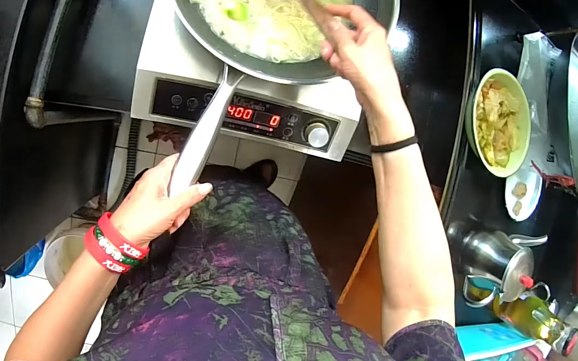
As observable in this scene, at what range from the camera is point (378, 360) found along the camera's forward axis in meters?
0.226

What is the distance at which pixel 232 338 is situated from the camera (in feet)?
0.623

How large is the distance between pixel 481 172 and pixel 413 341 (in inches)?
23.52

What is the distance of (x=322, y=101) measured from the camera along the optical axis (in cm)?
63.6

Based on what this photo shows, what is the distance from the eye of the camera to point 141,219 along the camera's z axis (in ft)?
0.963

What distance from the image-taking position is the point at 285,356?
19.1cm

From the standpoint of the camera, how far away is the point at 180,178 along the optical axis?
35.3cm

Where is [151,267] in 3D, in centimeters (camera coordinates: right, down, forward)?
(-16.4, 10.4, 37.0)

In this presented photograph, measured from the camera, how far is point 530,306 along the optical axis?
653 millimetres

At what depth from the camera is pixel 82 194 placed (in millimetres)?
1039

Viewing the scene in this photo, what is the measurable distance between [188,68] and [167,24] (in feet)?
0.243

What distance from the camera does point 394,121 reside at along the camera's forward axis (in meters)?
0.313

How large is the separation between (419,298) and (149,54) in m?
0.462

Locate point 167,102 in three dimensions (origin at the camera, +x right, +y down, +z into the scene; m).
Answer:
(-0.176, -0.118, 0.467)

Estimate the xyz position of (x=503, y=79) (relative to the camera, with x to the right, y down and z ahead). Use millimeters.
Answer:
(422, -201, 535)

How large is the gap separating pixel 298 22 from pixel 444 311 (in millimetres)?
434

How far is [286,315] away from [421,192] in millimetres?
186
